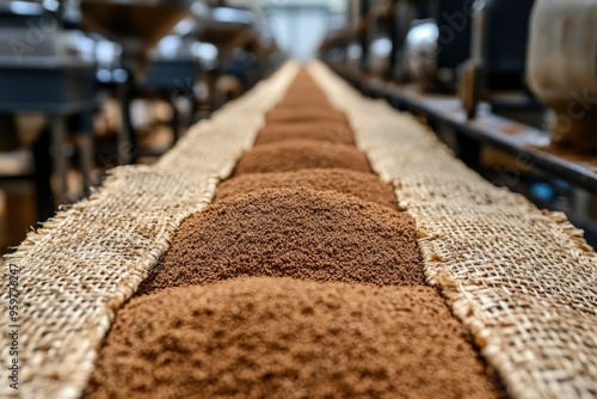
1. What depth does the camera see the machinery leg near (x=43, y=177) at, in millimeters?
3641 mm
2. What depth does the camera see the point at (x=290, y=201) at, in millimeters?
2086 mm
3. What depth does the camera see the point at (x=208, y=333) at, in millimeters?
1669 mm
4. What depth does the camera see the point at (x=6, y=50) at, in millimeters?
3518 mm
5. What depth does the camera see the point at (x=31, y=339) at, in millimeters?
1675 mm
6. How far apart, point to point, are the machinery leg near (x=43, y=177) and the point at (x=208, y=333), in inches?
85.1 in
